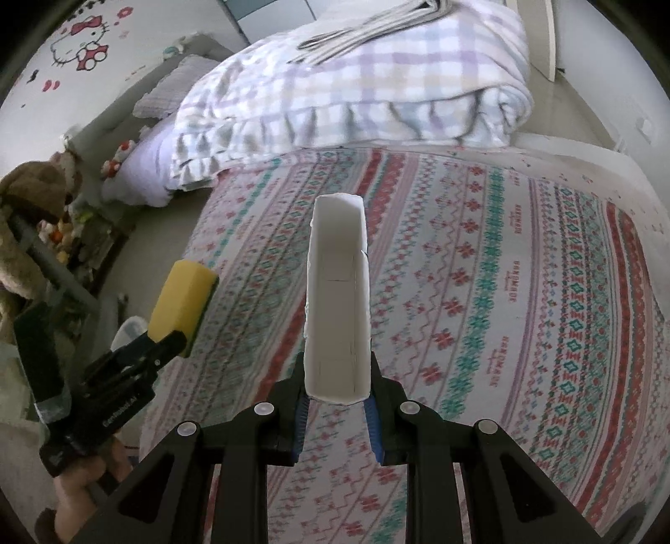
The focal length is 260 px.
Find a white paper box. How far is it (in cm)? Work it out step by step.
Location: (338, 274)
Edge pixels: (306, 299), (369, 299)
Apparent size = 369 − 306 = 63 px
Physical size ≈ 2.3 cm
Depth = focal length × physical size ÷ apparent size = 260 × 2.3 ÷ 63 = 9.5 cm
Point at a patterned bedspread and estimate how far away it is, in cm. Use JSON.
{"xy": [515, 309], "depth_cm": 17.4}
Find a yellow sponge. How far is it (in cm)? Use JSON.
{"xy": [189, 286], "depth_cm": 20.4}
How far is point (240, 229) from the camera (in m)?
0.317
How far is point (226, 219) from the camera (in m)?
0.340
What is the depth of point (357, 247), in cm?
9.6
